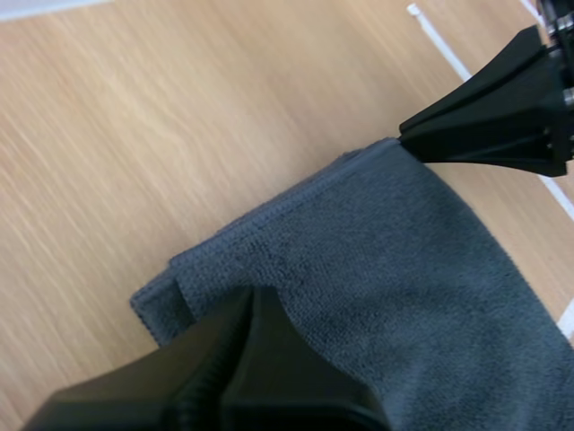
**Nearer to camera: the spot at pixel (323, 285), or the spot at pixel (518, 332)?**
the spot at pixel (323, 285)

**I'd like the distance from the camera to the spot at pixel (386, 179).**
178mm

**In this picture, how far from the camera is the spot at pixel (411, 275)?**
169mm

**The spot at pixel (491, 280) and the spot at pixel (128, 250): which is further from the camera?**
the spot at pixel (491, 280)

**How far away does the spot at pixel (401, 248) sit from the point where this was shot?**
171mm

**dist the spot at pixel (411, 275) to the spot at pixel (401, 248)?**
14mm

